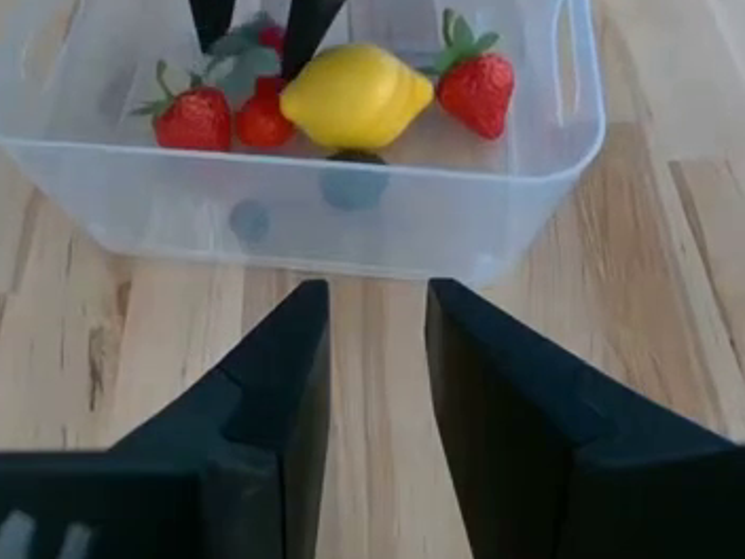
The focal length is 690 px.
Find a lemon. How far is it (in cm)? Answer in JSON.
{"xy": [354, 100], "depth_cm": 26.9}
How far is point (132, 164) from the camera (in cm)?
21.1
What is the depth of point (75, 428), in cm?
23.8
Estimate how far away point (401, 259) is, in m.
0.255
